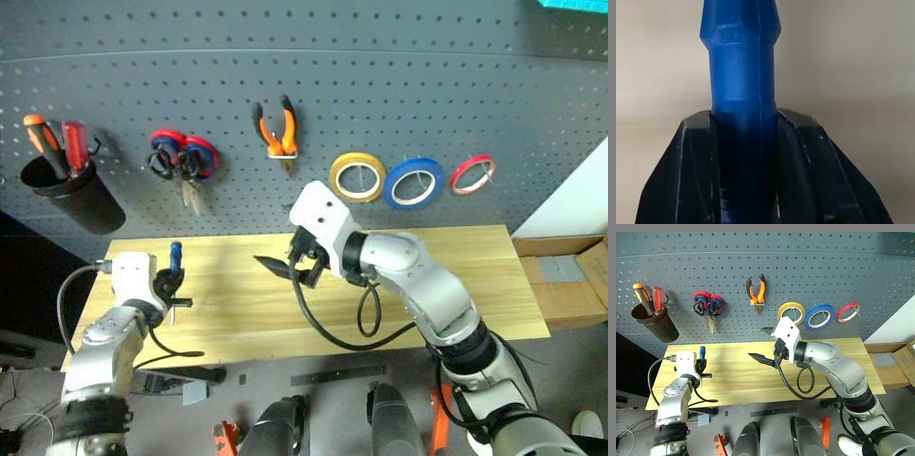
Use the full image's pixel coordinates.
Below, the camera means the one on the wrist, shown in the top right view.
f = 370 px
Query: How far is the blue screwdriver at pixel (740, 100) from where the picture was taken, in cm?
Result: 9.1
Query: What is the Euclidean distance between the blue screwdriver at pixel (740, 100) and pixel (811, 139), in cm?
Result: 2.1
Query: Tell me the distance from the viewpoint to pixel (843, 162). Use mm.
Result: 78
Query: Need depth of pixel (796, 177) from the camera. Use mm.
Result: 75
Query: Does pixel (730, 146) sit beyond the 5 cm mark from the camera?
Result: Yes.
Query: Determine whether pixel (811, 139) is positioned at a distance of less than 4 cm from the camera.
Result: No.
